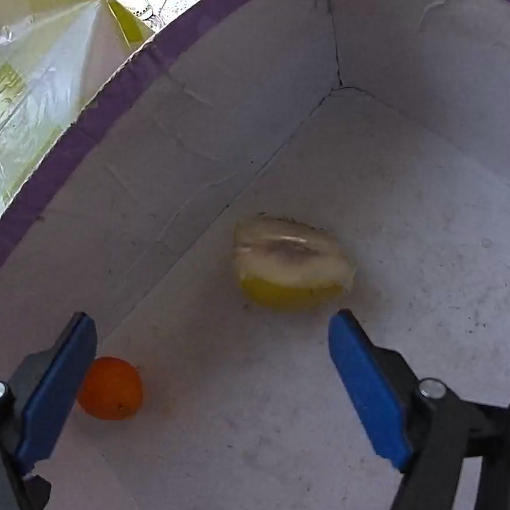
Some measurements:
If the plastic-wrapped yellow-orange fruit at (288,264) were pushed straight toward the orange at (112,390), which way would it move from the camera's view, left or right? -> Left
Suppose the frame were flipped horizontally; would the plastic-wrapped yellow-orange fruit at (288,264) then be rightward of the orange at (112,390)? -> No
